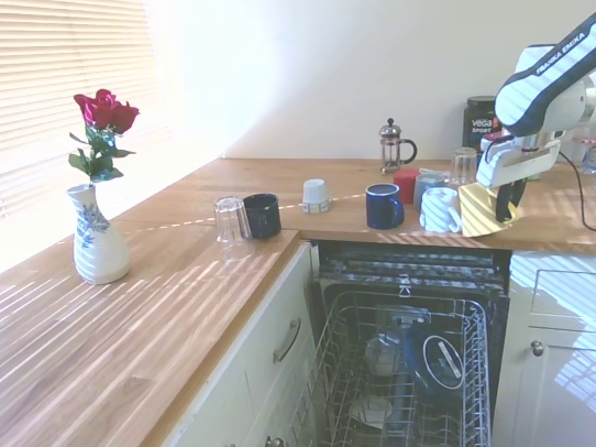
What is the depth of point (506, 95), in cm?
68.5
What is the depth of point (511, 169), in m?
0.837
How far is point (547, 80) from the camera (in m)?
0.621
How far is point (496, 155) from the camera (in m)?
0.800
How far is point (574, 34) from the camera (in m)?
0.577
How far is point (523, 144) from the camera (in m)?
0.807
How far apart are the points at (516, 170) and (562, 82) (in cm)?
26.6
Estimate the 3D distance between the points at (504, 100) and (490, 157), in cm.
14.2
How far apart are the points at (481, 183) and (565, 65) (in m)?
0.282
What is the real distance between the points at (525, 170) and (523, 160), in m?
0.023
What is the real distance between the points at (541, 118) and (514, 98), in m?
0.051
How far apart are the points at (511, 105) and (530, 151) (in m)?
0.185
